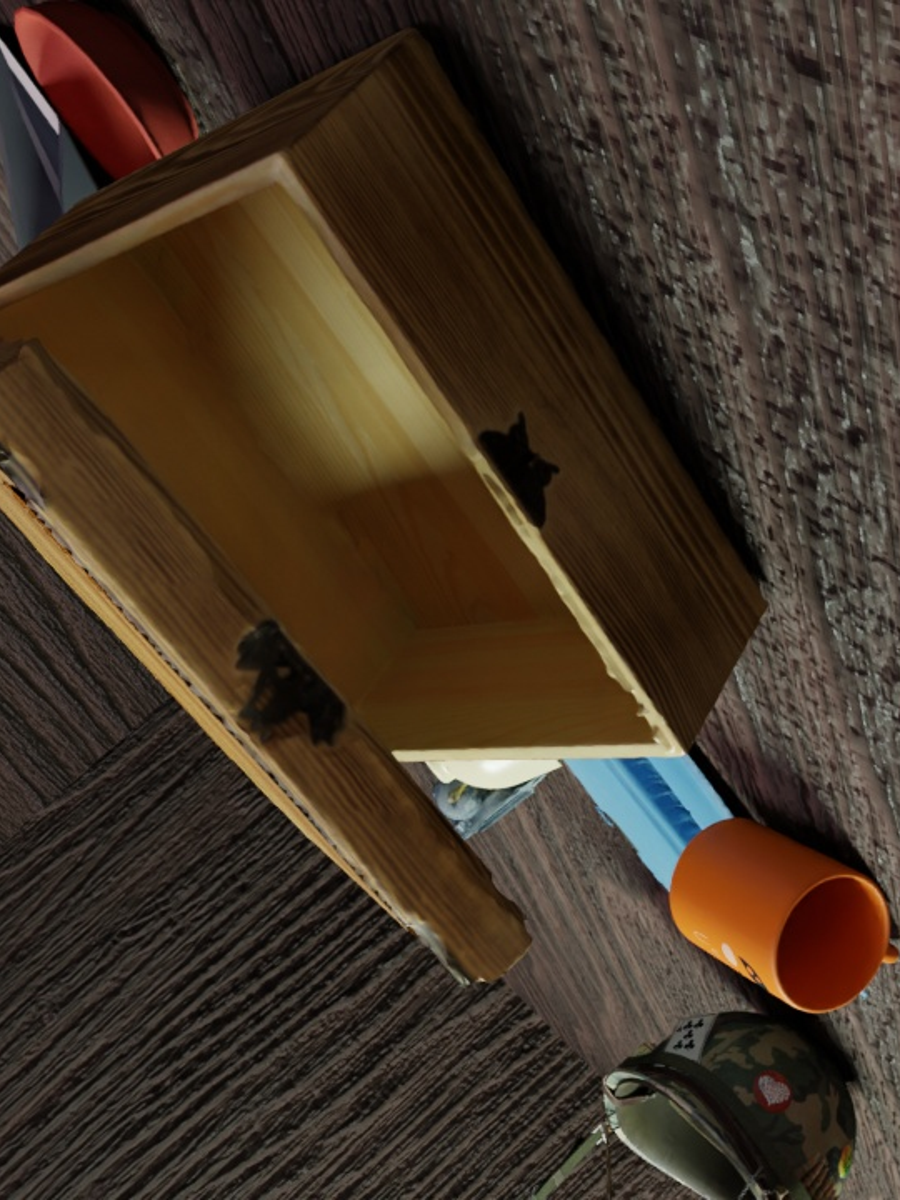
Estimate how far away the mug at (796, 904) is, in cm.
83.9
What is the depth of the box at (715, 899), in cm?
97.1
